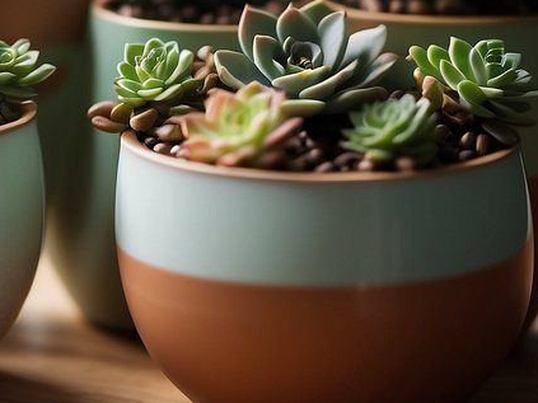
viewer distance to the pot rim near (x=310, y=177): 73.9 centimetres
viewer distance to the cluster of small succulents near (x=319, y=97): 76.0 centimetres
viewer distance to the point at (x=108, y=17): 85.8 centimetres
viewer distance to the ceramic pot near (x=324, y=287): 74.1 centimetres
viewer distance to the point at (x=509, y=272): 76.2 centimetres
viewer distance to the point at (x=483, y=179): 75.3 centimetres
